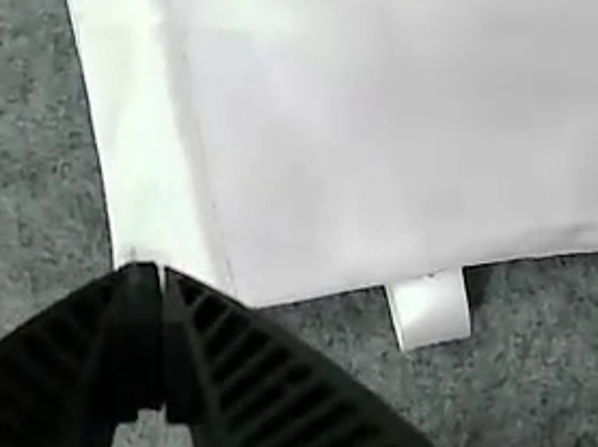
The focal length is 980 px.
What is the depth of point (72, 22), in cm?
20.1
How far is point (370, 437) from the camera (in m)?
0.098
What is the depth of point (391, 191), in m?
0.187
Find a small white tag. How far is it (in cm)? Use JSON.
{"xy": [426, 307], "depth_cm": 18.9}
